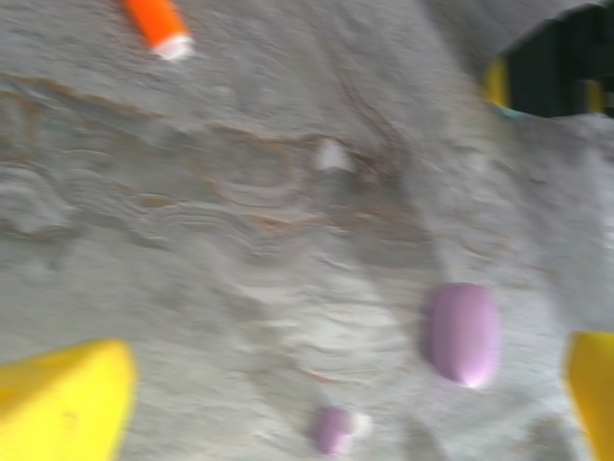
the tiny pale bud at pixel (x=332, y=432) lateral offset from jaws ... Left by 0.6 cm
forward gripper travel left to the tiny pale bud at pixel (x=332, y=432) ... 6.6 cm
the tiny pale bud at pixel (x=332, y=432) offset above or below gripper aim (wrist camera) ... Down by 11.6 cm
